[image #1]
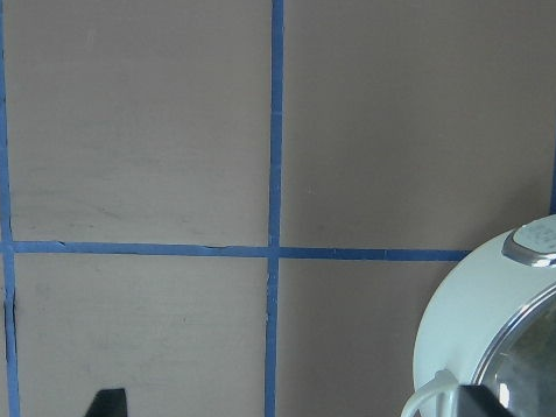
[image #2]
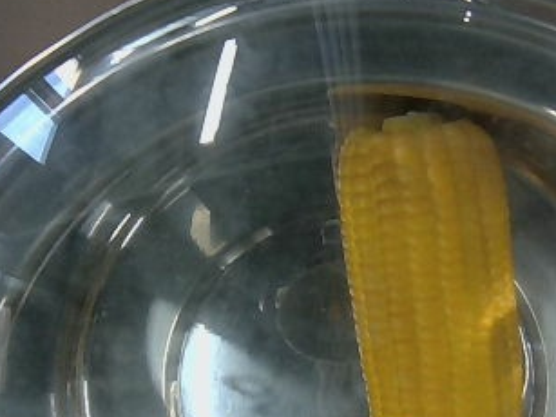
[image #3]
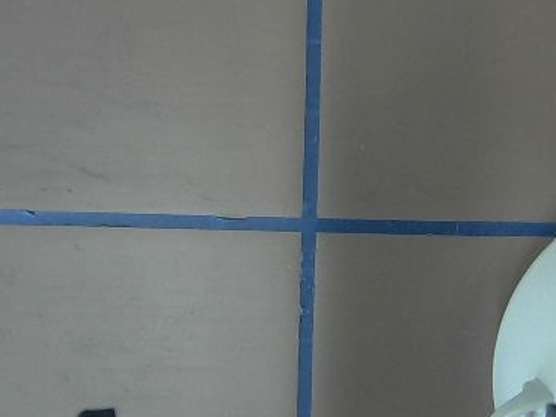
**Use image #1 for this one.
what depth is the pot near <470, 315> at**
Close to 38.1 centimetres.

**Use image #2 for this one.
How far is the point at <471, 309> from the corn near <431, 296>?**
Approximately 1.2 centimetres.

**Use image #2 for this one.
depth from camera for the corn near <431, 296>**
It's roughly 23.3 centimetres from the lens.

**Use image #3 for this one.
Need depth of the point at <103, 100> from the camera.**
The depth is 45.8 centimetres.

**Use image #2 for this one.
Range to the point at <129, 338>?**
It's roughly 28.1 centimetres from the lens.

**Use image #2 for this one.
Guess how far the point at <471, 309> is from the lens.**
It's about 23.4 centimetres away.

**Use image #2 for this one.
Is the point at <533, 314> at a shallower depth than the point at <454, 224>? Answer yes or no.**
No.

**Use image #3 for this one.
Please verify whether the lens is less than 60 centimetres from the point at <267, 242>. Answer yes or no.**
Yes.

